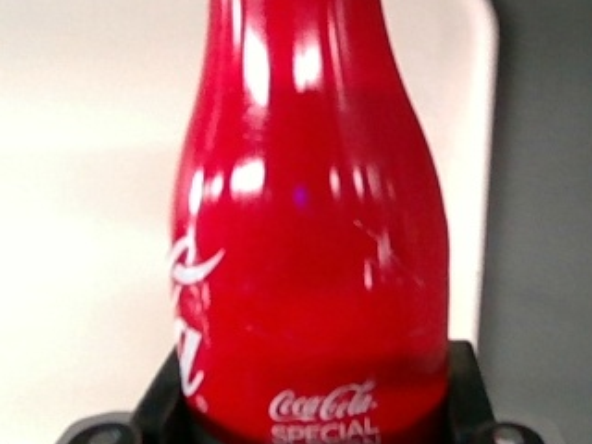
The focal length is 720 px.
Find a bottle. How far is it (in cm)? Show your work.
Location: (308, 254)
Edges: (180, 166), (433, 166)
Apparent size = 433 - 180 = 253 px
Real size ≈ 4.3 cm
Distance from the camera = focal length * real size / apparent size = 720 * 4.3 / 253 = 12.2 cm
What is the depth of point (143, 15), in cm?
33.6
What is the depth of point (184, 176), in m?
0.121
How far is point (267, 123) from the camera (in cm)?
11.3
